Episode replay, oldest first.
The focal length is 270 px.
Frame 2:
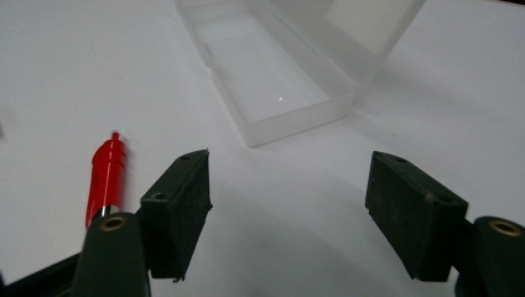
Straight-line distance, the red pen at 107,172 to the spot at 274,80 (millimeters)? 124
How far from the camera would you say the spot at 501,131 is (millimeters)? 159
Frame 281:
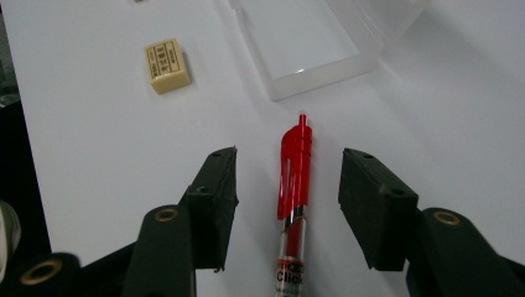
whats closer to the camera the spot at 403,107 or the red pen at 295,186 red pen at 295,186
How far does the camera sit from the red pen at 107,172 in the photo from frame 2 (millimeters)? 135
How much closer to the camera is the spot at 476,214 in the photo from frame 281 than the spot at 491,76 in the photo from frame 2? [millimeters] 71
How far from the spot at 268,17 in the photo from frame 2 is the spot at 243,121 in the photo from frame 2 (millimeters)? 160
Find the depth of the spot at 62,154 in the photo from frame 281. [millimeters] 160
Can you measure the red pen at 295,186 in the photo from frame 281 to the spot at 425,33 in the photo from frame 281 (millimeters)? 141
